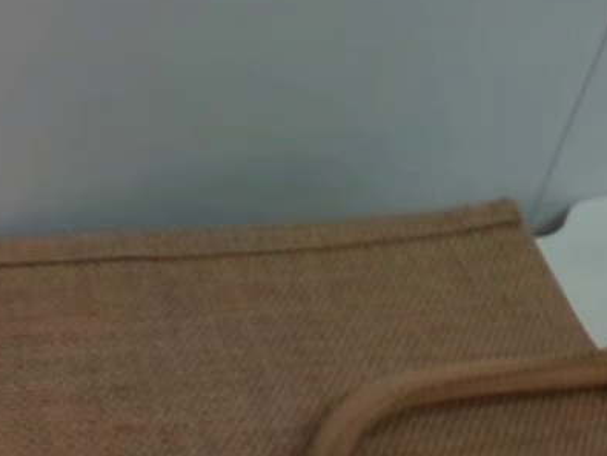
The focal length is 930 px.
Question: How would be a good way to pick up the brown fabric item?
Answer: Grip it by the rounded strap.

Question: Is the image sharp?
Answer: No, it is rather blurry and fine details are soft.

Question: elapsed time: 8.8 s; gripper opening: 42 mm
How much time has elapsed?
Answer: The elapsed time is 8.8 s.

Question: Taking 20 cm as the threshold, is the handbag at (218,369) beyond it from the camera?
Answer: yes

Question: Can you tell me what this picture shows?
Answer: It shows a close-up of a brown woven fabric item, apparently a bag, with a stitched top edge and a rounded strap or handle, against a plain grey-blue surface with a bit of something white at the right.

